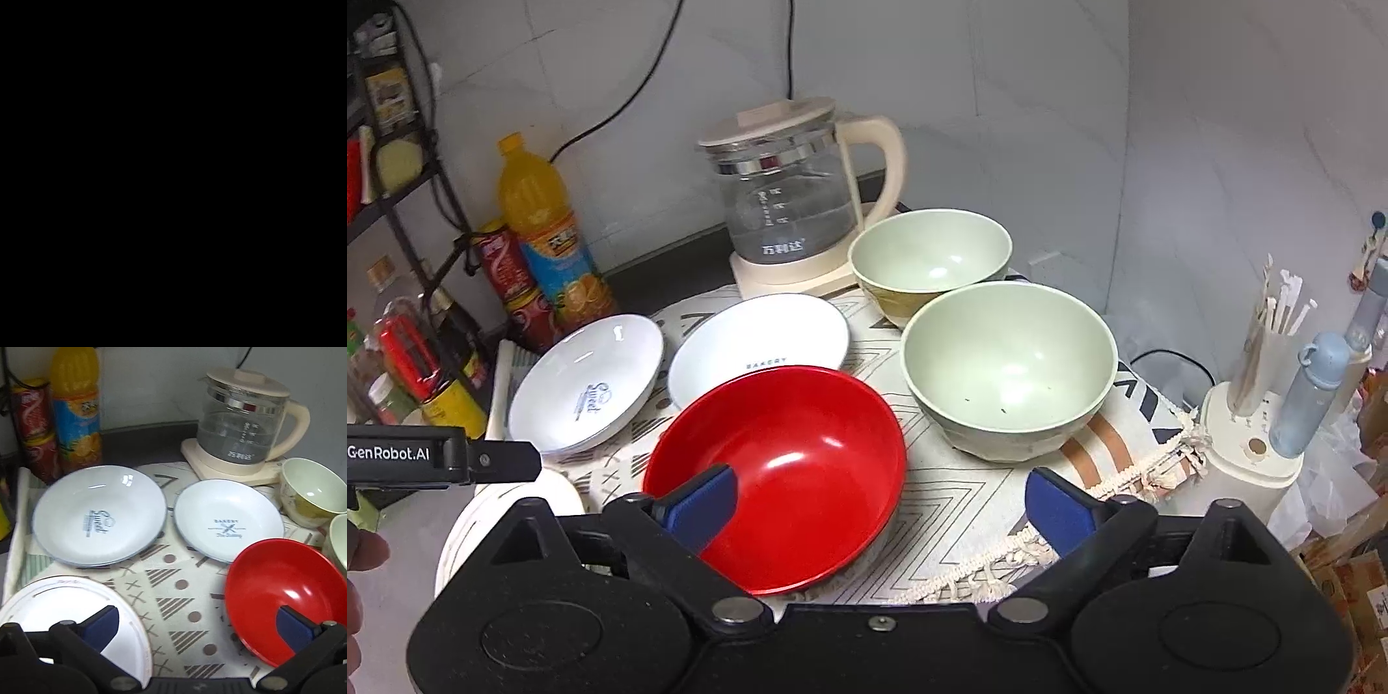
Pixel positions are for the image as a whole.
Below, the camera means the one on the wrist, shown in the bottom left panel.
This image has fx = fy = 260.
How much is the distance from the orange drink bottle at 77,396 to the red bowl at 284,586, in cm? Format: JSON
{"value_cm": 39.8}

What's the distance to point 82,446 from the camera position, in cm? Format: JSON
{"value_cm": 40.0}

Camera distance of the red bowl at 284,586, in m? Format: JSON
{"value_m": 0.301}

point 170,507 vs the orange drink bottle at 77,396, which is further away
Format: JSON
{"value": "point 170,507"}

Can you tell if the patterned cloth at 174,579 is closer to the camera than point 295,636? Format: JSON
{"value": false}

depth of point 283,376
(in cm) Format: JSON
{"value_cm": 52.7}

